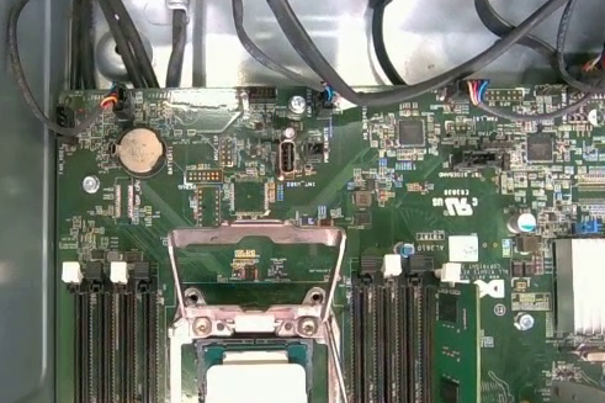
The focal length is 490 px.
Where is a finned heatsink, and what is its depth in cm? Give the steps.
Position in the image: (594, 281)
Opposite edges: (592, 239), (592, 333)
Size in pixels = 333 − 239 = 94 px
Real size ≈ 4.0 cm
Depth = focal length × real size ÷ size in pixels = 490 × 4.0 ÷ 94 = 20.9 cm
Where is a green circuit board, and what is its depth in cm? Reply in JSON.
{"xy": [429, 178], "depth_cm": 22.0}
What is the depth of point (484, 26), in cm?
23.6
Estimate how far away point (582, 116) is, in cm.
22.0
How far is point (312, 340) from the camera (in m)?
0.214
